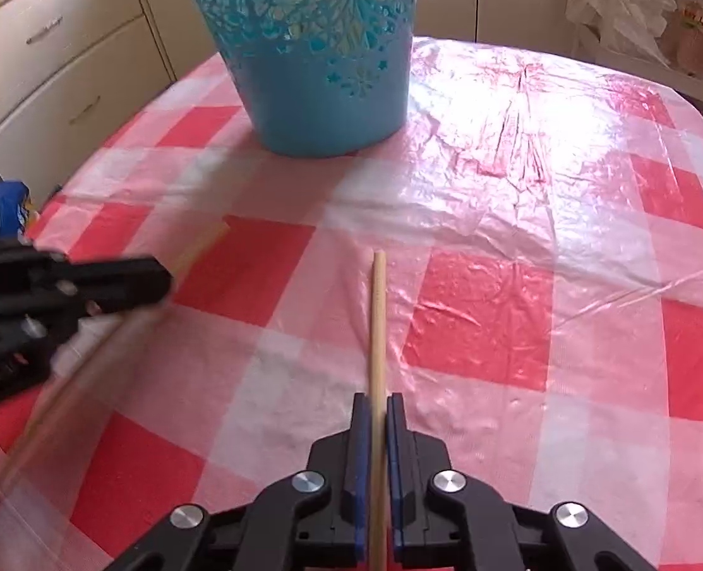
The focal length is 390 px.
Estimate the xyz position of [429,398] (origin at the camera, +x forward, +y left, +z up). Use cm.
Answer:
(12.8, -2.6, -3.9)

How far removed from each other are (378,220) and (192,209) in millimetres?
107

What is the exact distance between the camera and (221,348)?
0.151 m

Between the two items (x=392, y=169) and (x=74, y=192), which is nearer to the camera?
(x=392, y=169)

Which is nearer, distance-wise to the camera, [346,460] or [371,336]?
[346,460]

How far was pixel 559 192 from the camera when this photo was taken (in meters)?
0.176

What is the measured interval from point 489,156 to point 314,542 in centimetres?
20.1

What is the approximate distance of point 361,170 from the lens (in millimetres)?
204

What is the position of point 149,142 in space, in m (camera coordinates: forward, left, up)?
(0.264, 0.162, 0.115)

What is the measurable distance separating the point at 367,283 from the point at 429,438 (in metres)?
0.079

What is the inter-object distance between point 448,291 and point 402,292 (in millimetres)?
19

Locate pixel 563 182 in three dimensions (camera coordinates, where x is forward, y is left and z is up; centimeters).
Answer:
(18.0, -11.2, 5.7)

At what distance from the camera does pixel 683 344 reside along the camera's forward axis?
0.118m

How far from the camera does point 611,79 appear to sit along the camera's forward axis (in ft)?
0.801

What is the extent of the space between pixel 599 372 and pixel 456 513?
0.091 m

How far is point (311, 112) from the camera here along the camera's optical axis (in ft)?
0.623

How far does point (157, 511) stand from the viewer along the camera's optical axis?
0.113 m

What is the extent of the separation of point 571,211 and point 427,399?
119mm

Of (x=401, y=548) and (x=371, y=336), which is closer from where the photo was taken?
(x=401, y=548)

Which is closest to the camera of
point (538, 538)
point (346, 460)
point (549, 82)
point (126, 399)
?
point (538, 538)

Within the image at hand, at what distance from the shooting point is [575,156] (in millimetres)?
191

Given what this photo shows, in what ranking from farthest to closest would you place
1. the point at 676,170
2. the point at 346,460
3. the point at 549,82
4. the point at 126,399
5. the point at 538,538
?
1. the point at 549,82
2. the point at 676,170
3. the point at 126,399
4. the point at 346,460
5. the point at 538,538

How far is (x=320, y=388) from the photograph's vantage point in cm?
13.6
